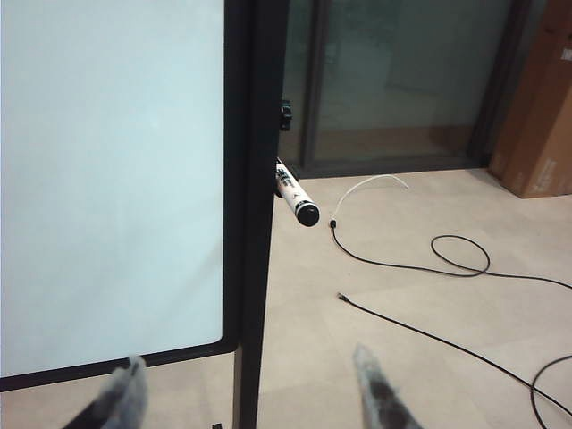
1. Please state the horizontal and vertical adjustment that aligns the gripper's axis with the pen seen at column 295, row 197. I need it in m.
It's 0.008 m right and 0.049 m down.
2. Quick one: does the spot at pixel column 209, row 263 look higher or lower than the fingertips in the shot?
In the shot, the spot at pixel column 209, row 263 appears higher than the fingertips.
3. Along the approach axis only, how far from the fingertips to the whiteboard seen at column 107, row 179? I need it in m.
Something like 0.179 m.
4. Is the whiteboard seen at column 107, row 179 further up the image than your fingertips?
Yes.
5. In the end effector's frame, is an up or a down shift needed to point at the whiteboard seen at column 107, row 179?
Shift down.
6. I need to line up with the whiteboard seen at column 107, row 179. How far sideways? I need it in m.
I'd say 0.117 m left.
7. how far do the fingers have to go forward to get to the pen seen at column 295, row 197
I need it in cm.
17.0 cm along the approach axis.
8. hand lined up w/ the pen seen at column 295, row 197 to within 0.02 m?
No.
